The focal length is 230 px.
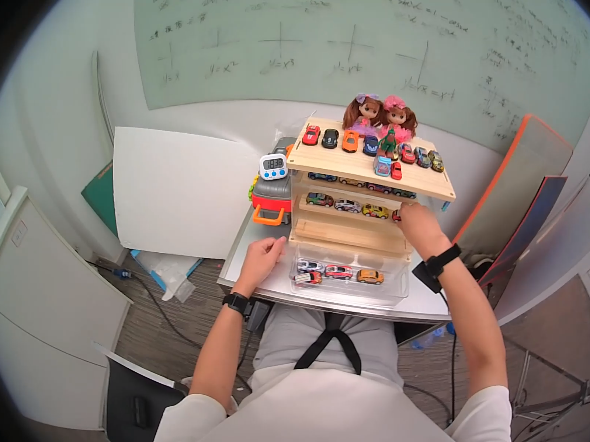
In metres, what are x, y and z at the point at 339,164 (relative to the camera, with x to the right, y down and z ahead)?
(0.077, -0.102, 0.391)

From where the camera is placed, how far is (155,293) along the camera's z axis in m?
1.117

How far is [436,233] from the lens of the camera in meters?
0.337

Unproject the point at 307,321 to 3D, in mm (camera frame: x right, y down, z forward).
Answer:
(31, 275, 579)

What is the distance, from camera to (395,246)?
51.4 cm

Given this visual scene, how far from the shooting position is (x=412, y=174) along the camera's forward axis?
1.240 ft

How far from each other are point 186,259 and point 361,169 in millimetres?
1210

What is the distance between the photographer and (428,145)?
451 millimetres

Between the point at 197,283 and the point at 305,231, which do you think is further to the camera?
the point at 197,283

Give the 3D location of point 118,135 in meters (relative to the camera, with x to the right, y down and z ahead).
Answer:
(-0.876, -0.427, 0.797)

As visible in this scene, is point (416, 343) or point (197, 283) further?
point (197, 283)

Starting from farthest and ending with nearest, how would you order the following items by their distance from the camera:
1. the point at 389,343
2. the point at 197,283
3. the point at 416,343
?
the point at 197,283 > the point at 416,343 > the point at 389,343

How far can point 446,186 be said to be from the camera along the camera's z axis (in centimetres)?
36.1

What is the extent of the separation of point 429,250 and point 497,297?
1376mm

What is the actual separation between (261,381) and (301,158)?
1.594ft

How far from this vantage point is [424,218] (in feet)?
1.198

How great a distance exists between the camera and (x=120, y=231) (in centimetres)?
100.4

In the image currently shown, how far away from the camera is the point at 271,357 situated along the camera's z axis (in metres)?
0.464

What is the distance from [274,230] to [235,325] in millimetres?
269

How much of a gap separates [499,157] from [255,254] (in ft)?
3.725

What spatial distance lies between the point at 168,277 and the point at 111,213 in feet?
1.656

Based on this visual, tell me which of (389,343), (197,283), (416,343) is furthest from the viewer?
(197,283)
